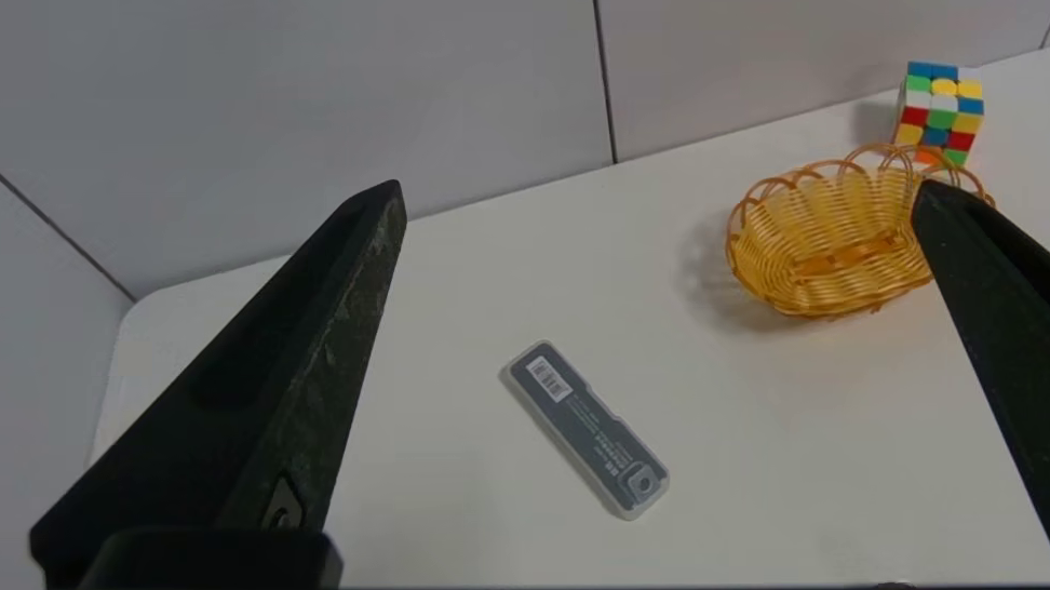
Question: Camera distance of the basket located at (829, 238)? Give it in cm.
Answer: Looks like 47.6 centimeters.

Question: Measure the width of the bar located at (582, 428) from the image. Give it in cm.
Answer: Around 3.6 centimeters, I'd say.

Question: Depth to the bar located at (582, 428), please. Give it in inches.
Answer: It's 16.7 inches away.

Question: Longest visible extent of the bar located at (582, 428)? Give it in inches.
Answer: Roughly 5.0 inches.

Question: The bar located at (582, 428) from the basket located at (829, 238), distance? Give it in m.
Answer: Roughly 0.209 meters in a straight line.

